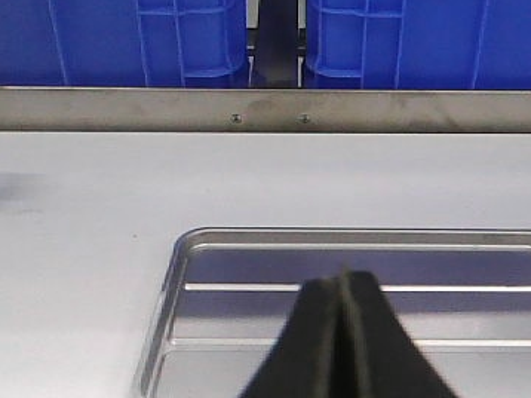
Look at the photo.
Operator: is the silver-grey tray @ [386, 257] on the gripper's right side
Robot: yes
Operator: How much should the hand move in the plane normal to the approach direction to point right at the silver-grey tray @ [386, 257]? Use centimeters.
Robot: right 3.1 / down 15.8
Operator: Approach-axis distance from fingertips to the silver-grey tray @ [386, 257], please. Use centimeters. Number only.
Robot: 29.3
